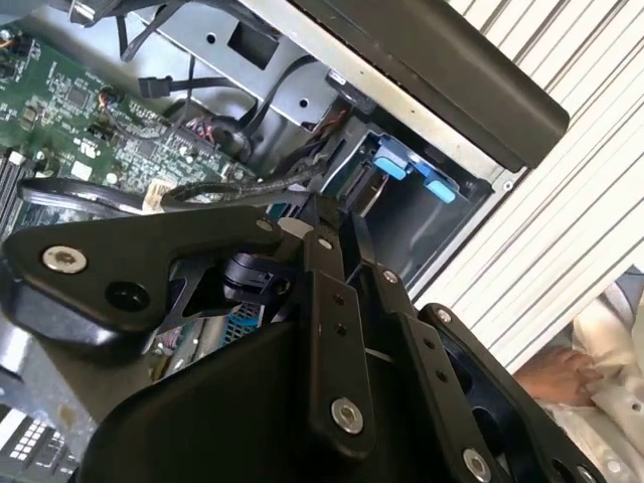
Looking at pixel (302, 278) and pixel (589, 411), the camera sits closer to pixel (302, 278).
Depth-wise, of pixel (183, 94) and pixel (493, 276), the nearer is pixel (183, 94).
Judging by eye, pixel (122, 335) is 0.063 metres from the camera.
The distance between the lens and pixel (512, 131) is 0.179 metres.
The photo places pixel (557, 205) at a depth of 0.384 metres.
